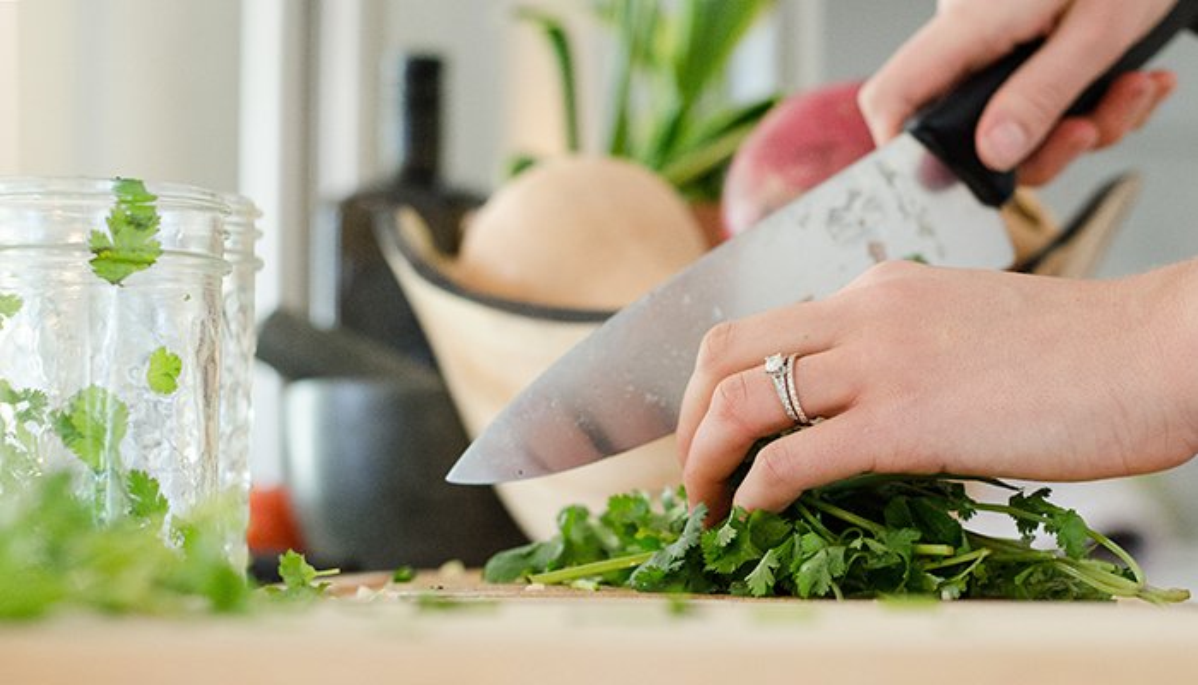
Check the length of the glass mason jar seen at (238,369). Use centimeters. 12.7 cm
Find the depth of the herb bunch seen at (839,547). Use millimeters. 800 mm
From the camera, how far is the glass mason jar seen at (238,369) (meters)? 0.860 m
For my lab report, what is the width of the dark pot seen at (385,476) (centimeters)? 13.0 cm
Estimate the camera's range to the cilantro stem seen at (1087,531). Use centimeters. 81.5 cm
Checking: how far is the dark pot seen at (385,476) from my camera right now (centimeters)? 123.0 cm
